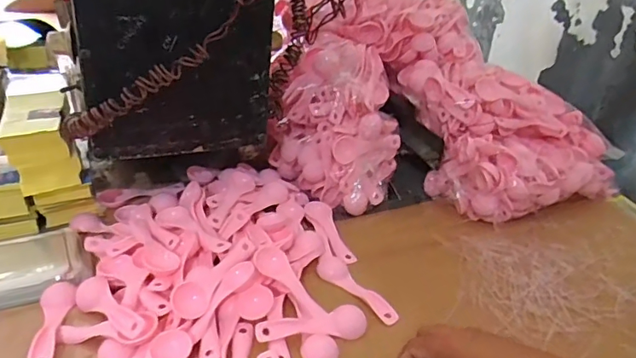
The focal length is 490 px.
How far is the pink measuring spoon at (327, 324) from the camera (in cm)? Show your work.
Edge pixels: (256, 325), (366, 321)
Real size across the view ≈ 10.8 cm
Apparent size = √((366 − 256)² + (325 − 321)²) = 110 px
Depth = focal length × real size ÷ apparent size = 490 × 10.8 ÷ 110 = 48.1 cm
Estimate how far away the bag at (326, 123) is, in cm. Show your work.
Edge pixels: (366, 45), (318, 199)
Real size across the view ≈ 22.0 cm
Apparent size = √((366 − 318)² + (199 − 45)²) = 161 px
Depth = focal length × real size ÷ apparent size = 490 × 22.0 ÷ 161 = 67.0 cm
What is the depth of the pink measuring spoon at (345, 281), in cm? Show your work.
Edge pixels: (318, 259), (398, 317)
Real size across the view ≈ 10.9 cm
Apparent size = √((398 − 318)² + (317 − 259)²) = 99 px
Depth = focal length × real size ÷ apparent size = 490 × 10.9 ÷ 99 = 53.9 cm
